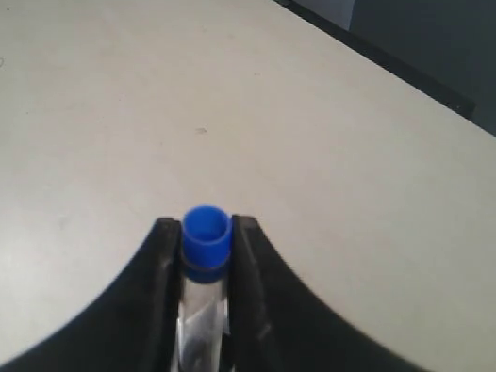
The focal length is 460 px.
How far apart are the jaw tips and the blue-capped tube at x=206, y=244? About 14 millimeters.
